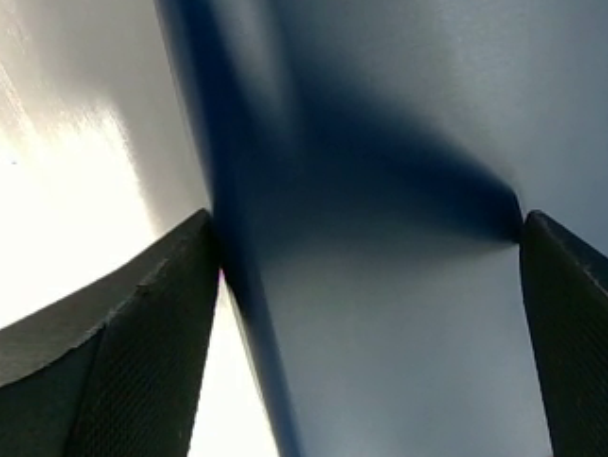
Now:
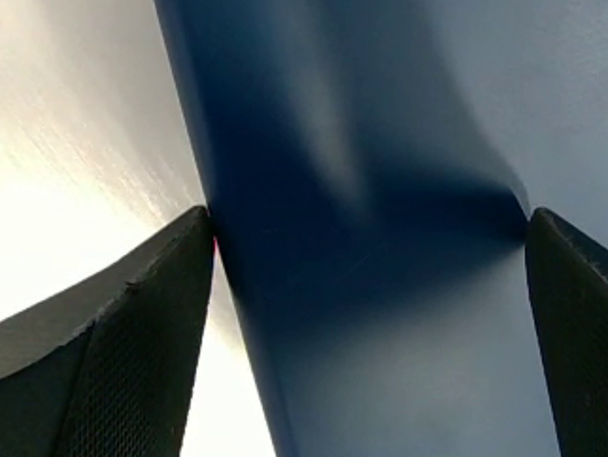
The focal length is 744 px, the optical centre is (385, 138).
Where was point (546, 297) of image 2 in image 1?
on the gripper
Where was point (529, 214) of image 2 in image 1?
moved
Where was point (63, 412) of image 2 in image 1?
on the gripper
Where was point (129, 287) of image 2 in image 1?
on the gripper
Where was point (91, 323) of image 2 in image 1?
on the gripper
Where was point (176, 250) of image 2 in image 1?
on the gripper
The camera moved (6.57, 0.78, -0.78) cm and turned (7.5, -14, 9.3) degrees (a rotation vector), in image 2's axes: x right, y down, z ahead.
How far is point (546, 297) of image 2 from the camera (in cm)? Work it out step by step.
Match in image 1: it moves with the camera, so can't triangulate
Depth ~ 13.2 cm
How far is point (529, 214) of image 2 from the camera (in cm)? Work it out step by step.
Match in image 1: it moved, so can't triangulate
Depth ~ 15.1 cm
